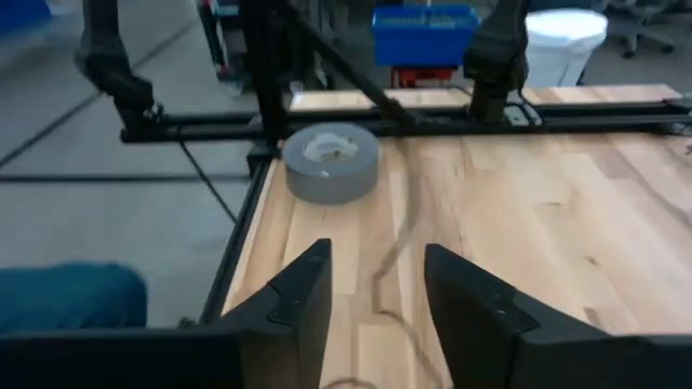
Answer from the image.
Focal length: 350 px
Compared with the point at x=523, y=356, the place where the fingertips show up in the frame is higher.
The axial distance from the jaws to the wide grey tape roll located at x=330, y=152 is 17 in.
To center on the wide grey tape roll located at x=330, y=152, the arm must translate left.
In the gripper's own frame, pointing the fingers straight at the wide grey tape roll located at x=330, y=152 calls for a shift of 1 in to the left and 3 in down.
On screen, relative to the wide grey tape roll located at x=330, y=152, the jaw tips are lower.
